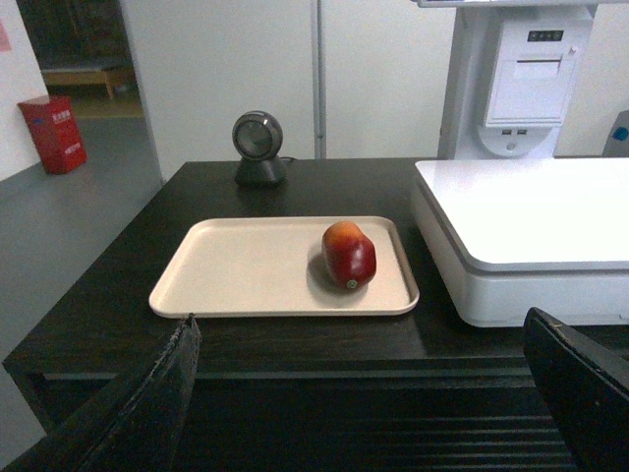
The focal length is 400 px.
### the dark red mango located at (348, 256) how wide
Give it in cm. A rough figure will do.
The dark red mango located at (348, 256): about 6cm.

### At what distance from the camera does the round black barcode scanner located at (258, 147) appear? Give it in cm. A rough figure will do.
Around 73cm.

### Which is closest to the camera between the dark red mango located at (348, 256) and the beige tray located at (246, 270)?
That's the dark red mango.

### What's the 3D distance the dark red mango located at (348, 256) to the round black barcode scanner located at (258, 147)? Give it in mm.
My estimate is 377mm.

